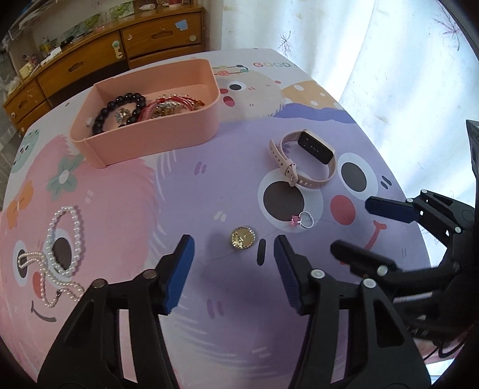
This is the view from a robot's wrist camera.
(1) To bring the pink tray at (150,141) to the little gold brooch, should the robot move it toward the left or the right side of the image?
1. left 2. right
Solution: 2.
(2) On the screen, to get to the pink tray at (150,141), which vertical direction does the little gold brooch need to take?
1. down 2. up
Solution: 2.
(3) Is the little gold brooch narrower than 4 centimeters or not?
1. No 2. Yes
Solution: 2.
